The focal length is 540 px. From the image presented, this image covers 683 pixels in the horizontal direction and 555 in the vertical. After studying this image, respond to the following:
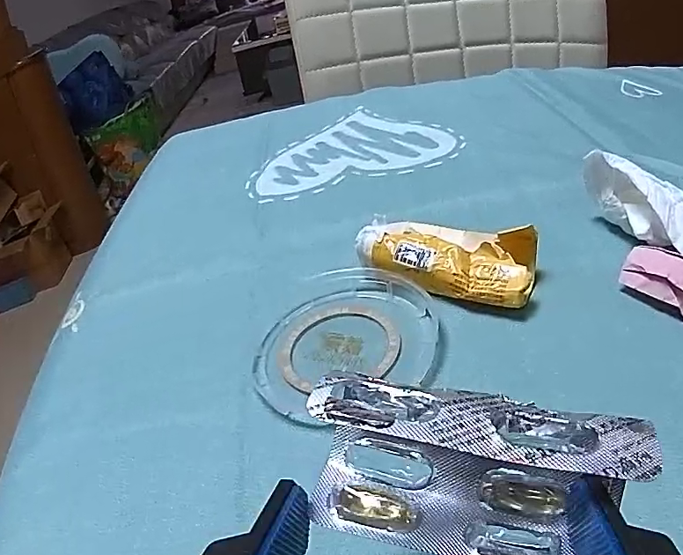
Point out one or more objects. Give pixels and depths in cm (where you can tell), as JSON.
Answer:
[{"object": "clear glass coaster", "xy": [347, 358]}, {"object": "white crumpled tissue", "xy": [650, 199], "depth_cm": 23.0}, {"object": "yellow wrapper", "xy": [452, 265], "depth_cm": 24.4}]

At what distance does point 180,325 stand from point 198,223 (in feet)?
0.371

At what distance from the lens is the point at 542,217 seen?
0.296 m

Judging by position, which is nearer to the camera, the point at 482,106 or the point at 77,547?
the point at 77,547

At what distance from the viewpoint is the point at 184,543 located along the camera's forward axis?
0.590 ft

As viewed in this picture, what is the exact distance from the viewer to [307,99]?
25.27 inches

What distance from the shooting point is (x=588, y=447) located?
9.3cm

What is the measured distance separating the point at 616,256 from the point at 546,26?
0.465 metres

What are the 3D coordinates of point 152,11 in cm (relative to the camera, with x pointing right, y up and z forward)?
(-196.3, 265.4, 471.7)

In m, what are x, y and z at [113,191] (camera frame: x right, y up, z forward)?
(-1.092, 0.427, 2.405)

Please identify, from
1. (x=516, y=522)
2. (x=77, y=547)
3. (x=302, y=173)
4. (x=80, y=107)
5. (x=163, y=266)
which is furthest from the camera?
(x=80, y=107)

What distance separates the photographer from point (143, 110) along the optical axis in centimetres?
237.7

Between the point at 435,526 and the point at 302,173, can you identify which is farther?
the point at 302,173

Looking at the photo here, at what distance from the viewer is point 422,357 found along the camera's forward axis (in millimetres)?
228

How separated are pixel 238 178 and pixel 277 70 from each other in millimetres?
2823

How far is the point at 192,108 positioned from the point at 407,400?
145.14 inches

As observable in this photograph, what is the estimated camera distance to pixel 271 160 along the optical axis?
1.428ft

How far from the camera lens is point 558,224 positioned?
0.946 feet
